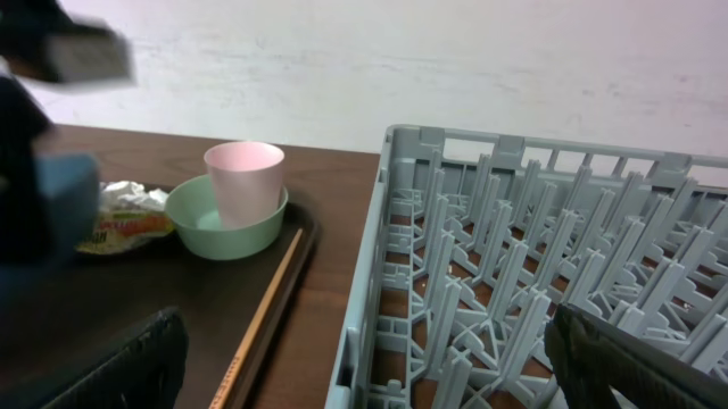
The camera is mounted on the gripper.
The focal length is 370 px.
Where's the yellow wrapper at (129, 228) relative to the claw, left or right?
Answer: left
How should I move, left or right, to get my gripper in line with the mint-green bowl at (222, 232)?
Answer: left
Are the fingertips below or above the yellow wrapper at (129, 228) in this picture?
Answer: below
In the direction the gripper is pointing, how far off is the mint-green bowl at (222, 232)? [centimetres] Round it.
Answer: 21cm
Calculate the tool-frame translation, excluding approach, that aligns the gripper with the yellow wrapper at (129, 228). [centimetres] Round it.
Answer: 23cm left, 10cm down
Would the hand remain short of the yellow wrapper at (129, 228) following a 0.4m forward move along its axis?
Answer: no
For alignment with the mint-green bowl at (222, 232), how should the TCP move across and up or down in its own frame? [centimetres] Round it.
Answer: 12cm left, 9cm down
